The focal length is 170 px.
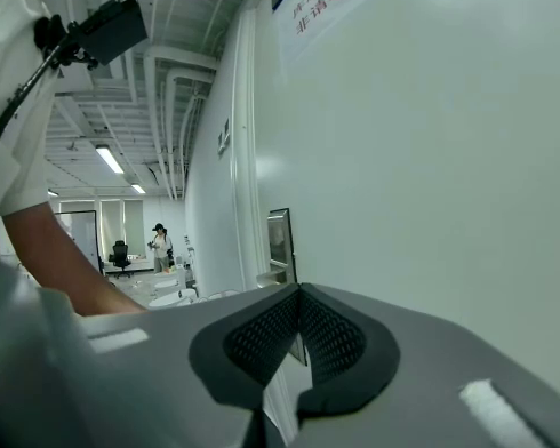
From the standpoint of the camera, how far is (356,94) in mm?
158

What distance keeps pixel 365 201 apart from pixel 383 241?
4.8 cm

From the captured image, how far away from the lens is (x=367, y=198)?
6.82 inches

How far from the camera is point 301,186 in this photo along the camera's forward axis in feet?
0.892

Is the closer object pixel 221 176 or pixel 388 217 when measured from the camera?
pixel 388 217

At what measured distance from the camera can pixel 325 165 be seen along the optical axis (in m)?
0.220

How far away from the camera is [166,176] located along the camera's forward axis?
2.899 metres

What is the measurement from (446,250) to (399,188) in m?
0.072

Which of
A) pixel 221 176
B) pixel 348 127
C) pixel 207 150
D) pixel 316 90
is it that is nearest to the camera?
pixel 348 127

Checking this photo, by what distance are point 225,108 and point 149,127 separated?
1931 millimetres

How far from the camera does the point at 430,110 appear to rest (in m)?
0.097

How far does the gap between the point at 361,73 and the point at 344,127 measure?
2.80 inches

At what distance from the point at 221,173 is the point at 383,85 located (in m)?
0.711

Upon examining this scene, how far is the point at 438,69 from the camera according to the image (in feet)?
0.251

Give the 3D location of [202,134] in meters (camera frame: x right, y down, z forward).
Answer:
(-0.664, -0.729, 1.280)

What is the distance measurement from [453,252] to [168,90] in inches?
69.68

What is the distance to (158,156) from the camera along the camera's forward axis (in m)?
2.170

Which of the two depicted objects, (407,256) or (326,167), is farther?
(326,167)

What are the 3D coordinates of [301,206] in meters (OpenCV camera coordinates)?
(0.034, -0.029, 0.278)

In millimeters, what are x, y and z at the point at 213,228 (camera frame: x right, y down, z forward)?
(-385, 28, 981)

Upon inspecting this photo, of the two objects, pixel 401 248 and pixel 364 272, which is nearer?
pixel 401 248

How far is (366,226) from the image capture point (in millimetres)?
180

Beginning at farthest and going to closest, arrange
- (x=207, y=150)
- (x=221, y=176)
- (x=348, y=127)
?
(x=207, y=150) → (x=221, y=176) → (x=348, y=127)
